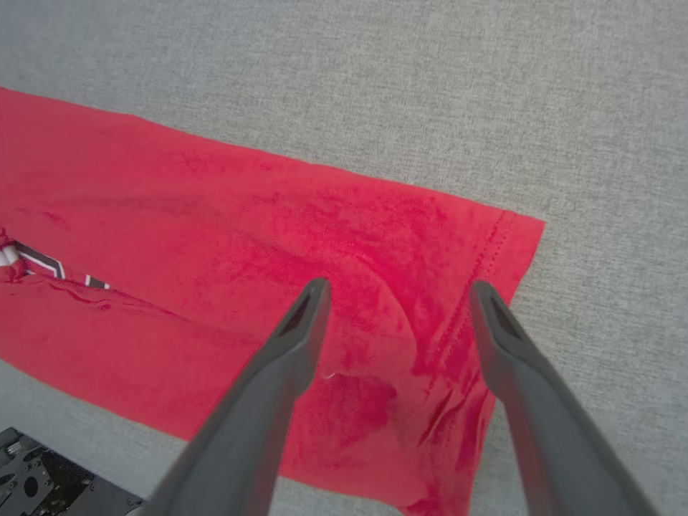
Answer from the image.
### Ranking the spot at pixel (38, 333) and the spot at pixel (491, 482) by distance from the camera, which comes out farther?
the spot at pixel (38, 333)

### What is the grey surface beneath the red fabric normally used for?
It normally serves as a flat surface on which items can be laid.

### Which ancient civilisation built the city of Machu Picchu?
The Inca civilisation

### Depth of the spot at (443, 287) from the viewer?
0.144 m

### Is the spot at pixel (608, 423) nearer to the camera than the spot at pixel (51, 232), or the other way round?
the spot at pixel (608, 423)

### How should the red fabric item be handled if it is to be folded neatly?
It should be spread flat and its wrinkles smoothed out before it is folded.

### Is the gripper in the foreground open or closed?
It is open.

### Which one is more in the foreground, the spot at pixel (610, 63) or the spot at pixel (123, 36)?
the spot at pixel (610, 63)

